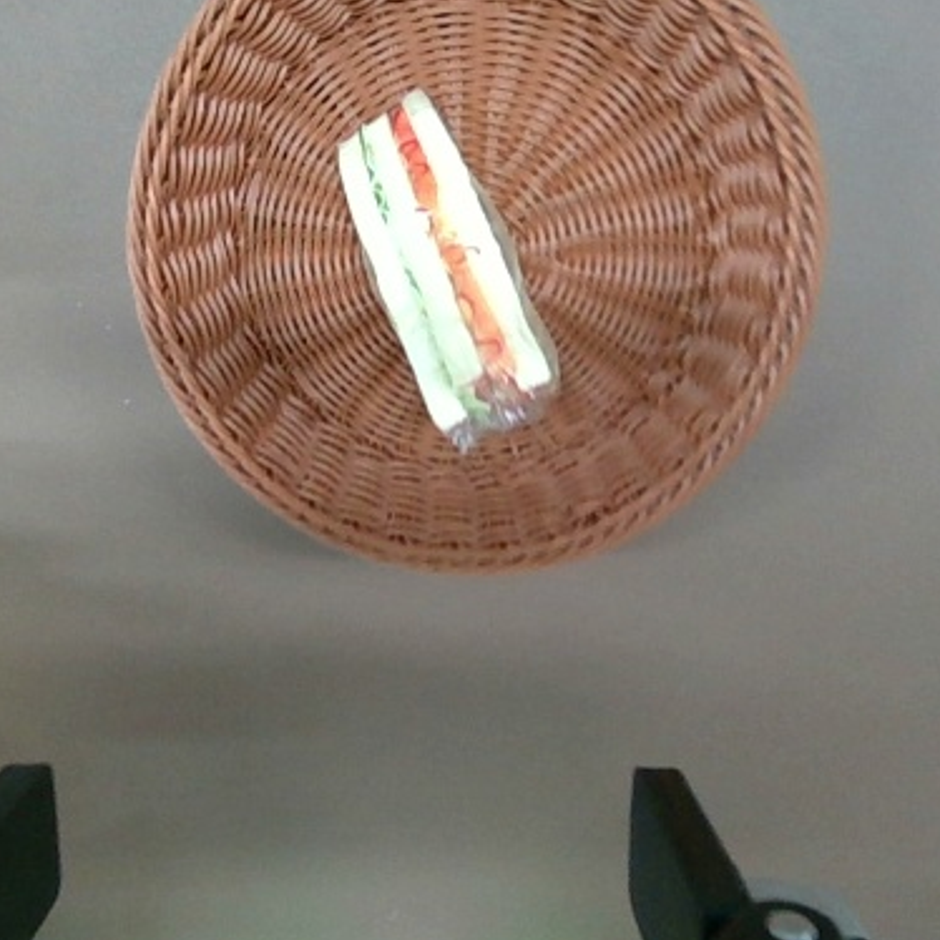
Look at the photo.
1. Find: distance between gripper tips and the sandwich. Use cm. Roughly is fine. Just the number.
25
2. Find: distance between gripper tips and the round reddish-brown wicker basket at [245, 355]. Use cm. Roughly is fine. Just the number.
33
